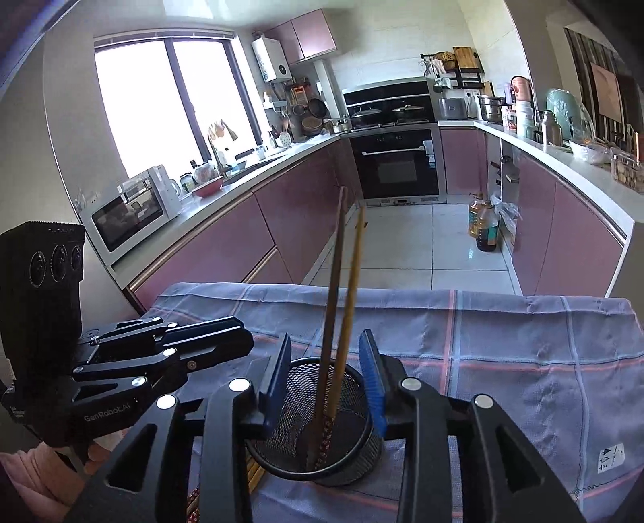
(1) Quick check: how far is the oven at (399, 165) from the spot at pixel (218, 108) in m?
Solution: 1.637
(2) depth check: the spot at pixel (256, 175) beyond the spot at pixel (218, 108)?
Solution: no
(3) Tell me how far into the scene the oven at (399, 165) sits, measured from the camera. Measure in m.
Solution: 1.964
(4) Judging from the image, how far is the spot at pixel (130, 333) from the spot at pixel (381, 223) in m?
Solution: 2.079
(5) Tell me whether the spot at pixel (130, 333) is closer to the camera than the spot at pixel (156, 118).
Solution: yes
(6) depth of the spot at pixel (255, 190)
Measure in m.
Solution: 1.081
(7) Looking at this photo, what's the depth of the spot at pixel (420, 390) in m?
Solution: 0.070
